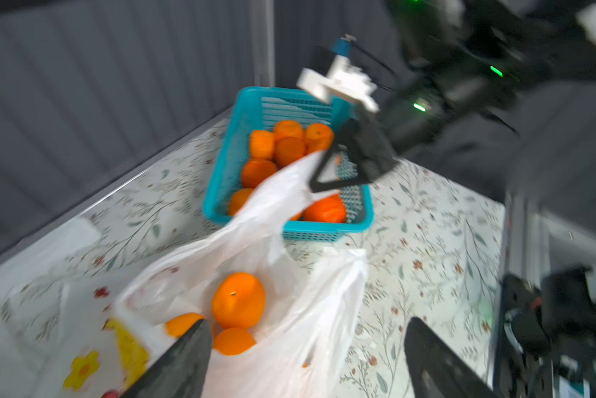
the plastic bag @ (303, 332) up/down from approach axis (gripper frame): 13.8 cm down
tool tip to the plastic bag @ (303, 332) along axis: 9.5 cm
